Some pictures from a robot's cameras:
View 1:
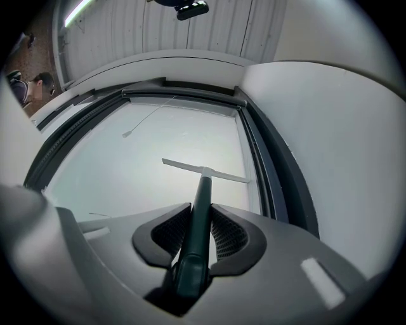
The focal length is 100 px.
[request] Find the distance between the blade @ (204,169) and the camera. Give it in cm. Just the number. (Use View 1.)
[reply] 18.4
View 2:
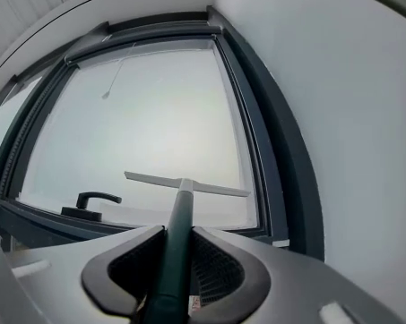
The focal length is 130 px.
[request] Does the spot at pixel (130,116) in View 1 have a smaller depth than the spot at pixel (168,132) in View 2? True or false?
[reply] false
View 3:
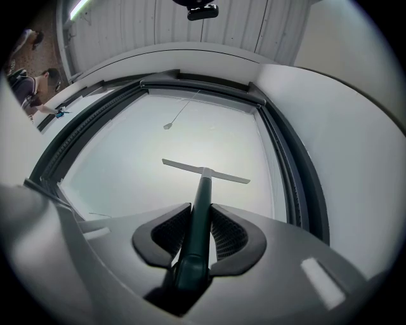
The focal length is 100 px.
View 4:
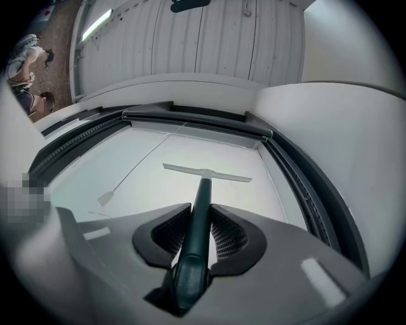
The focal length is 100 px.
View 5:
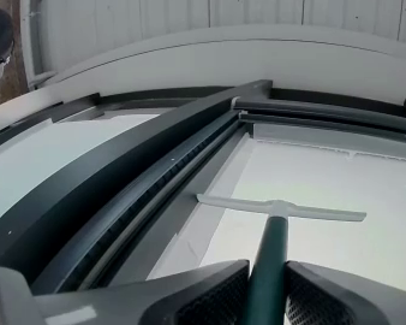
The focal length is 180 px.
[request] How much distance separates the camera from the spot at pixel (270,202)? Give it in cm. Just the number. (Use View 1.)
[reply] 15.3
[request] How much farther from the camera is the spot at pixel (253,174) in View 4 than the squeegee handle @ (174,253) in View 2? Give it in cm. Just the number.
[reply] 21.3
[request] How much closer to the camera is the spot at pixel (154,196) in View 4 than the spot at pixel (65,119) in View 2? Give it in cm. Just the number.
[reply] 15.9
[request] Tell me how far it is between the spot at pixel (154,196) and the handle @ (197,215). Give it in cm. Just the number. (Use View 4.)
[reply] 14.6
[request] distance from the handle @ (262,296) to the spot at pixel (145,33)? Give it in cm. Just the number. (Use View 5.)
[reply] 202.4
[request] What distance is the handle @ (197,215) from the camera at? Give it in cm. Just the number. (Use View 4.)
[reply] 9.6
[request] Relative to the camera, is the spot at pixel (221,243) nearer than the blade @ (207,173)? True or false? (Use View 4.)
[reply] true
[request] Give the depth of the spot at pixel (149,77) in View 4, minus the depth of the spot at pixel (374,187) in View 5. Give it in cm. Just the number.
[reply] 71.8
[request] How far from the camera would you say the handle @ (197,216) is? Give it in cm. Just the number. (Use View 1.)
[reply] 9.5
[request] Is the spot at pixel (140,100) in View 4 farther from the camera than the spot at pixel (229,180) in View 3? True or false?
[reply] true
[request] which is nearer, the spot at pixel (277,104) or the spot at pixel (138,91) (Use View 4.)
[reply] spot at pixel (277,104)
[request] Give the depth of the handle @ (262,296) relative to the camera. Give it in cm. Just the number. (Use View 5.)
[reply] 8.3
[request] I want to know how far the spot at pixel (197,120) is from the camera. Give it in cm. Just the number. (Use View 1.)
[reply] 45.8
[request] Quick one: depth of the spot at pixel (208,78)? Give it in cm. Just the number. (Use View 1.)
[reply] 92.6
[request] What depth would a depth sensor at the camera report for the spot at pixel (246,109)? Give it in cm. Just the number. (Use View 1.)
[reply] 45.8
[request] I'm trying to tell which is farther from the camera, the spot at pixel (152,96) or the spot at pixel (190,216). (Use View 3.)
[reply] spot at pixel (152,96)
